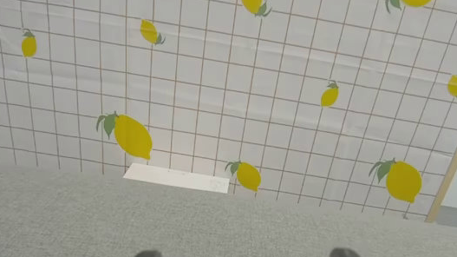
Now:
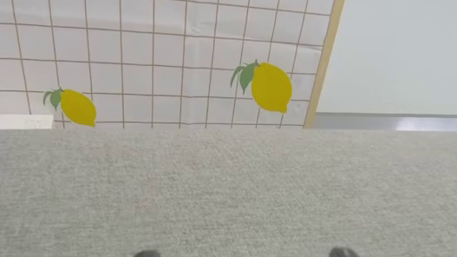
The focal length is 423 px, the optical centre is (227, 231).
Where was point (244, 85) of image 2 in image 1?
[380, 176]
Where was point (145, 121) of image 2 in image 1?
[295, 193]
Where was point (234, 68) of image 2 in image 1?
[374, 162]
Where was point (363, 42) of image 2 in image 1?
out of view
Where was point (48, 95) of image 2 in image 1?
[229, 165]
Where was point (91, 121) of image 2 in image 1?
[255, 187]
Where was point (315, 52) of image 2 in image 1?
[446, 158]
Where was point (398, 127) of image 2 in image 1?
out of view
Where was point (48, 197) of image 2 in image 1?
[293, 238]
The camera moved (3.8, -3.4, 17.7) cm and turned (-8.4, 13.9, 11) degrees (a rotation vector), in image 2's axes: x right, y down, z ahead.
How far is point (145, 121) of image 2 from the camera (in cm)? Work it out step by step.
Same point in image 1: (295, 193)
Lens distortion: small
Corrected for the turn = (295, 193) rotated by (8.4, -13.9, -11) degrees = (178, 127)
Shift in x = 178 - 145 = 33 px
Pixels from centre = 178 - 227 = -49 px
Depth = (focal length * move right - pixels from centre * move ahead) / shift = (423 * 3.8 - (-49) * 17.7) / 33 = (1607.4 - (-867.3)) / 33 = 2474.7 / 33 = 75.0 cm
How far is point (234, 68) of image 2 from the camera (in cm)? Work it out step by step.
Same point in image 1: (374, 162)
Lens distortion: small
Corrected for the turn = (374, 162) rotated by (8.4, -13.9, -11) degrees = (249, 84)
Shift in y = 84 - 68 = 16 px
Pixels from centre = 84 - 231 = -147 px
Depth = (focal length * move down - pixels from centre * move ahead) / shift = (423 * (-3.4) - (-147) * 17.7) / 16 = (-1438.2 - (-2601.9)) / 16 = 1163.7 / 16 = 72.7 cm
